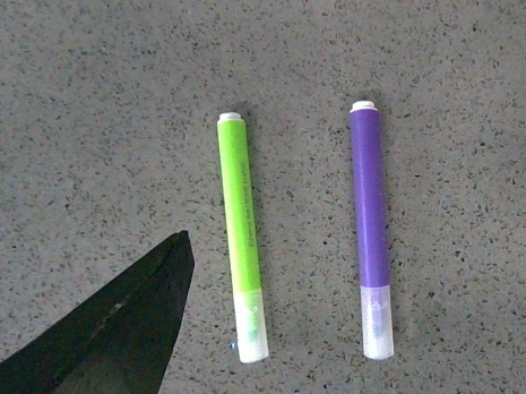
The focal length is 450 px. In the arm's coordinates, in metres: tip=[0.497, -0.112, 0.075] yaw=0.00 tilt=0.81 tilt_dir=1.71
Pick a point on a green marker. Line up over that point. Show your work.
Green marker: pixel (252, 344)
Going straight down, the gripper lands at: (374, 271)
Offset right in the image ≈ -0.063 m
Offset up in the image ≈ -0.038 m
Image right, in the arm's axes = (cos(yaw), sin(yaw)) = (cos(0.00), sin(0.00)) = (1.000, 0.000)
Image up, in the arm's axes = (-sin(yaw), cos(yaw)) = (0.000, 1.000)
Move = offset right · image right + offset up · image up = -0.063 · (1.000, 0.000) + (-0.038) · (0.000, 1.000) = (-0.063, -0.038) m
Goal = tip + move = (0.497, -0.112) + (-0.063, -0.038) = (0.434, -0.150) m
Length of the move = √((-0.063)² + (-0.038)²) = 0.074 m
Lined up before moving (within 0.02 m)? 0.074 ≥ 0.02, so no
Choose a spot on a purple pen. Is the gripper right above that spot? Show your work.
Purple pen: pixel (378, 347)
Going straight down, the gripper lands at: (374, 271)
Offset right in the image ≈ 0.001 m
Offset up in the image ≈ -0.037 m
Image right, in the arm's axes = (cos(yaw), sin(yaw)) = (cos(0.00), sin(0.00)) = (1.000, 0.000)
Image up, in the arm's axes = (-sin(yaw), cos(yaw)) = (0.000, 1.000)
Move = offset right · image right + offset up · image up = 0.001 · (1.000, 0.000) + (-0.037) · (0.000, 1.000) = (0.001, -0.037) m
Goal = tip + move = (0.497, -0.112) + (0.001, -0.037) = (0.498, -0.149) m
Length of the move = √(0.001² + (-0.037)²) = 0.037 m
Lined up (within 0.02 m)? 0.037 ≥ 0.02, so no
